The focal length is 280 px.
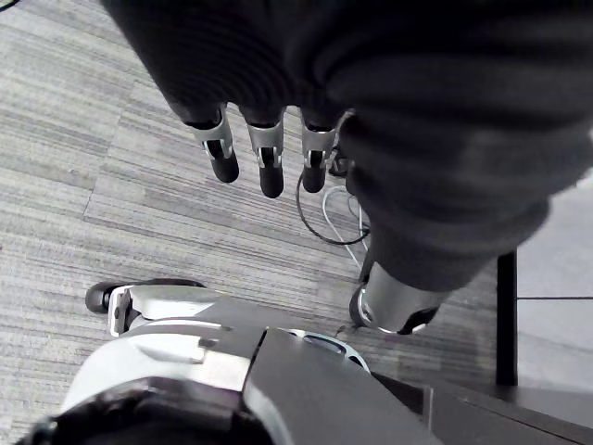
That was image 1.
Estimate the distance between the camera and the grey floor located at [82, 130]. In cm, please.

52

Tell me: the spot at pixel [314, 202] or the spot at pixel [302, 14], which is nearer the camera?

spot at pixel [302, 14]

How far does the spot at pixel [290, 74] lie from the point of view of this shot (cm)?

6

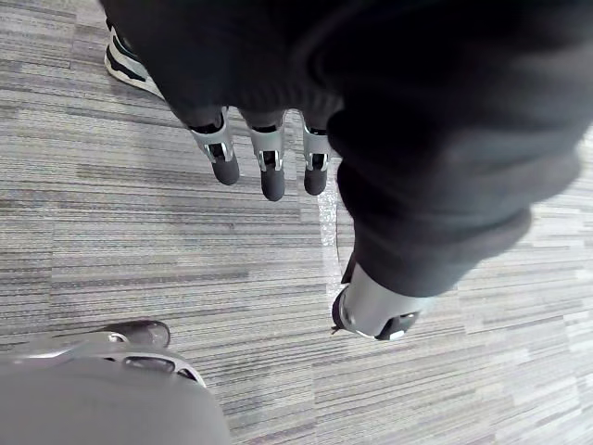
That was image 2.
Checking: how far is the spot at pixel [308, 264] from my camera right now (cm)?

58

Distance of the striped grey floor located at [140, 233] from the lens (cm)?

48

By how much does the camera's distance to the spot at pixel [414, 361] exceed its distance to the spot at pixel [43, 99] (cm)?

18

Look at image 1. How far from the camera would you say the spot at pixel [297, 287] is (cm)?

59

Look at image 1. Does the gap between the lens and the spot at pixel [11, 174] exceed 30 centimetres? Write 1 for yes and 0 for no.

1

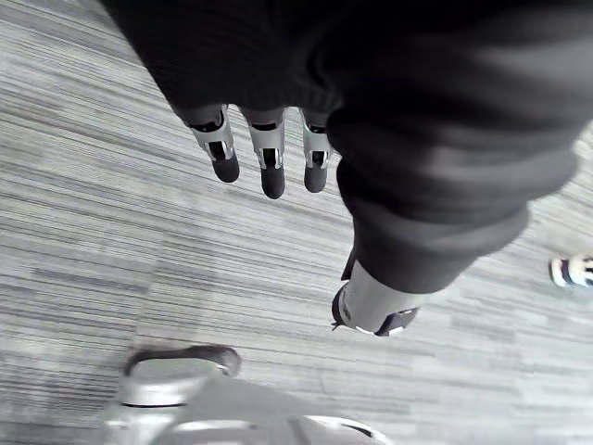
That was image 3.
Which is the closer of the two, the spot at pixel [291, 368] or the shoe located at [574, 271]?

spot at pixel [291, 368]

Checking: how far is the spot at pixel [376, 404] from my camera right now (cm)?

56

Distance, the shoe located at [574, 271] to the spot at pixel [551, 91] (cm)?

109

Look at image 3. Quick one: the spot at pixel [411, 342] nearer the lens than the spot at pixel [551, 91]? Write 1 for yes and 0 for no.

0

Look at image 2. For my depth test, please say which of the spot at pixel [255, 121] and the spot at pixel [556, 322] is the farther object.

spot at pixel [556, 322]

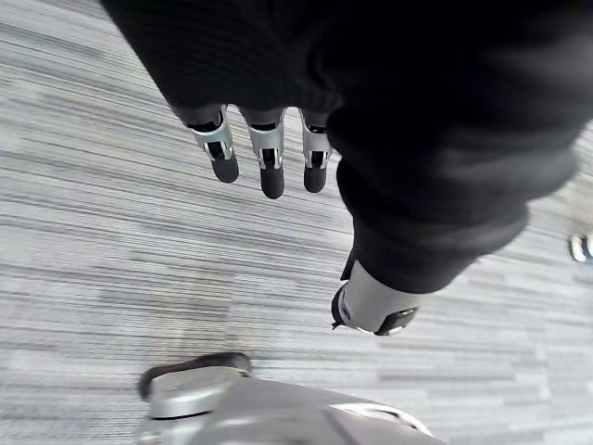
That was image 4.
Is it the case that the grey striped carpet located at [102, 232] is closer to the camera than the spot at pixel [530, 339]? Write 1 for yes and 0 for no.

1

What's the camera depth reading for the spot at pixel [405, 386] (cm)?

60

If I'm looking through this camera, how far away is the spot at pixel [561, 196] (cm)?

95

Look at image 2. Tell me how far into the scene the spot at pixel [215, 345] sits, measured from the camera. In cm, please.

49

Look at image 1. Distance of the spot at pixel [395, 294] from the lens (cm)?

10

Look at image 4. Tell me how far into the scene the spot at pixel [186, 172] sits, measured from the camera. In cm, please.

50

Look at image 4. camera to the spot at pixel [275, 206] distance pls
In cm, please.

56

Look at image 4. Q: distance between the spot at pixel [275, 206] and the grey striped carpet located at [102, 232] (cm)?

29

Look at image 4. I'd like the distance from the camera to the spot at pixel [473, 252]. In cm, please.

7

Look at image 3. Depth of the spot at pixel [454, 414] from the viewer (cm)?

63

